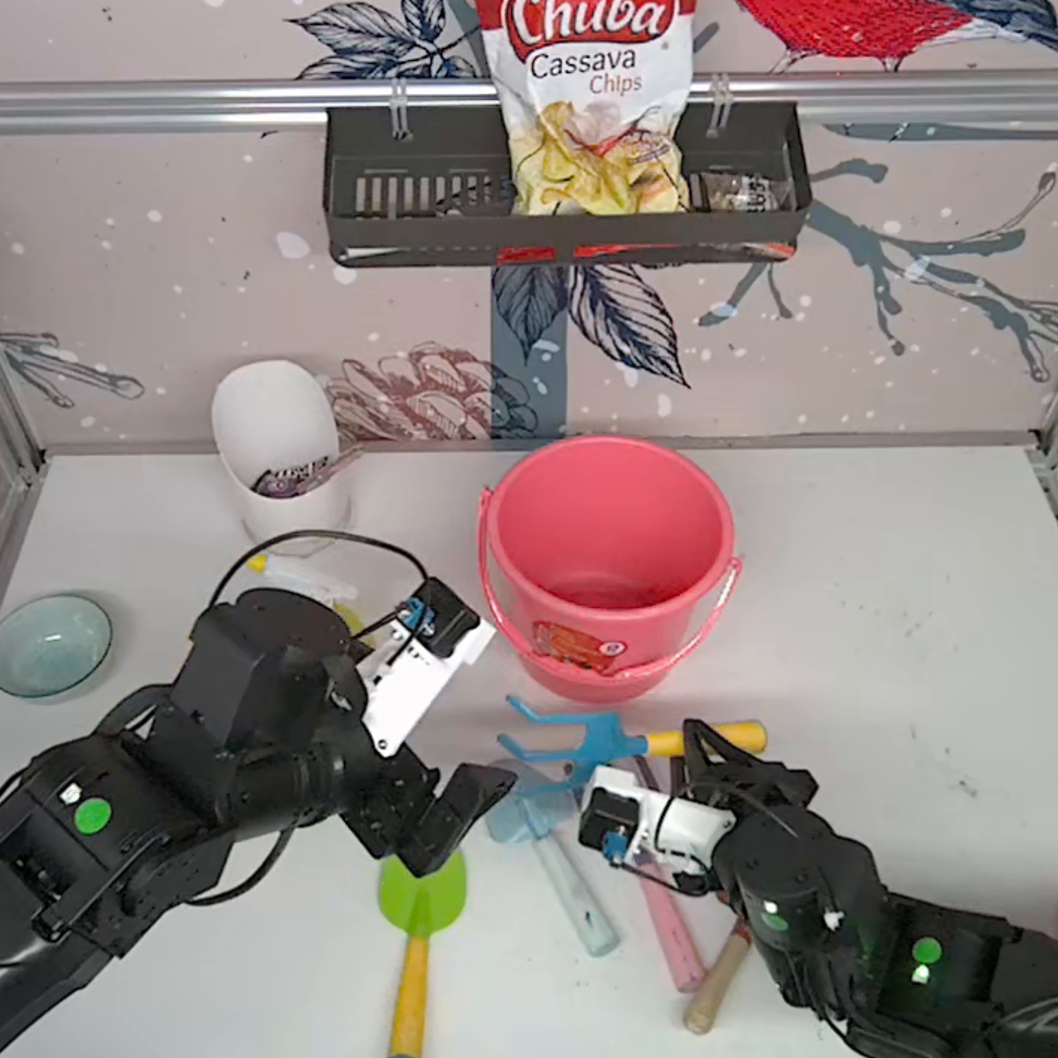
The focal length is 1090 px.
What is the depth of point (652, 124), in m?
0.875
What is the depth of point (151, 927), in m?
0.484
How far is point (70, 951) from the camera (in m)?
0.436
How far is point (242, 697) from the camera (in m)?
0.479
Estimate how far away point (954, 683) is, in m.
1.046
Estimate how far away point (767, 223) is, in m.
0.906
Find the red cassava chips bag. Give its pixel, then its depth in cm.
(592, 60), 83.5 cm
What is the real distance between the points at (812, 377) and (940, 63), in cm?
36.7
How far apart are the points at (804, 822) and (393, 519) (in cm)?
66.0
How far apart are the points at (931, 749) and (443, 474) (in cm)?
58.7
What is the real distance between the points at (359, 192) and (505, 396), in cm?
35.1
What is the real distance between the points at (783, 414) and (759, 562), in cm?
22.1
